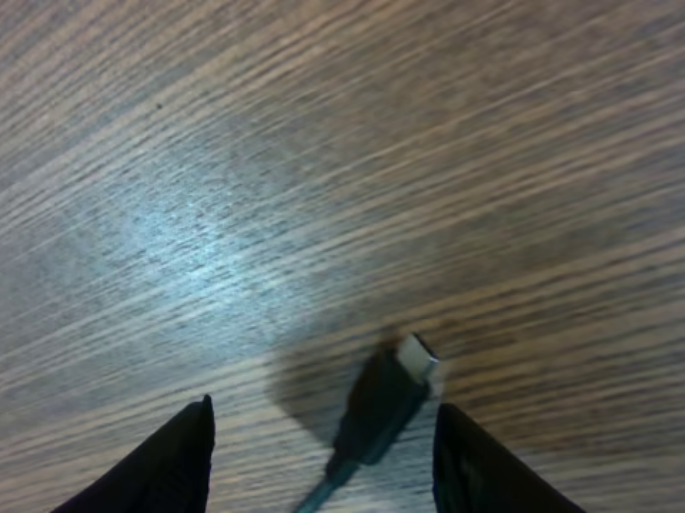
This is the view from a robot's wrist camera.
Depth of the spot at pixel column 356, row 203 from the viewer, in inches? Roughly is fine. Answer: 4 in
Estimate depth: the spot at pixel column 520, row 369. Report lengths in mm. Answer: 94 mm
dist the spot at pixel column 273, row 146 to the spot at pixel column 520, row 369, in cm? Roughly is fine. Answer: 7 cm
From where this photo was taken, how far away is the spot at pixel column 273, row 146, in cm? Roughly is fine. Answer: 10 cm
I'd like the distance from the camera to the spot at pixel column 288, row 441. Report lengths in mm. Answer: 111 mm
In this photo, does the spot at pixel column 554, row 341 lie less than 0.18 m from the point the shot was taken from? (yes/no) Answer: yes
